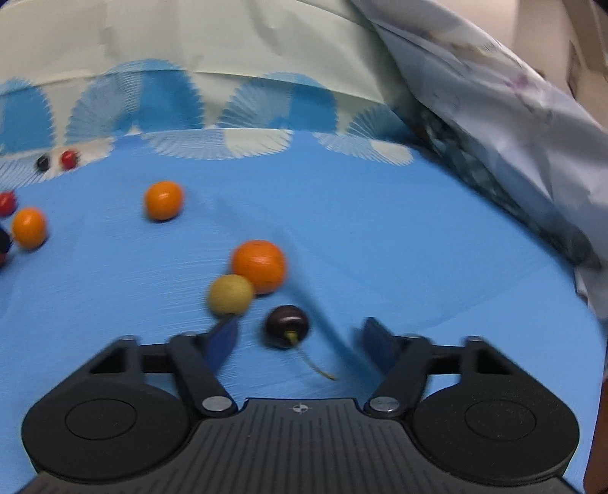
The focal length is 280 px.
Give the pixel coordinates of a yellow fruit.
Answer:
(231, 295)

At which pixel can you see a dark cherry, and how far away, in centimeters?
(287, 327), 14.1 centimeters

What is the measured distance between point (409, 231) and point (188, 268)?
21.8cm

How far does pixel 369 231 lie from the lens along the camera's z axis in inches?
10.54

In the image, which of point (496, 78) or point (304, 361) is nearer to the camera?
point (304, 361)

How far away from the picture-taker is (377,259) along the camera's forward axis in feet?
0.759

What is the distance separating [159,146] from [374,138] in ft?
1.618

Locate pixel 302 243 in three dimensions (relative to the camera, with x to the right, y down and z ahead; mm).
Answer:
(0, -10, 232)

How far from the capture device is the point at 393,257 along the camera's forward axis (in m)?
0.239

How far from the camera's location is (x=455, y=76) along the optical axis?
17.85 inches

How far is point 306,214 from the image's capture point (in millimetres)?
275

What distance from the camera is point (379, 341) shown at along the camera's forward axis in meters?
0.109

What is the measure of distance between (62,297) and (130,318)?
60 millimetres

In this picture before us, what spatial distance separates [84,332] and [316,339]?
137 millimetres

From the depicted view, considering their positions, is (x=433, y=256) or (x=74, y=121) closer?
(x=433, y=256)

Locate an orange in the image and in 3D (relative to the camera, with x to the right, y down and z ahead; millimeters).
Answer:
(259, 266), at (-25, 7, 169)

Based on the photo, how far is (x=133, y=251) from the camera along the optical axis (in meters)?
0.190

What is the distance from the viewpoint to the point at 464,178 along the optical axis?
0.525 metres

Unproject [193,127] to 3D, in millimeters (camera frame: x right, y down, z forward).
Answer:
(-198, -234, 458)

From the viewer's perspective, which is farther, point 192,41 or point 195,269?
point 192,41
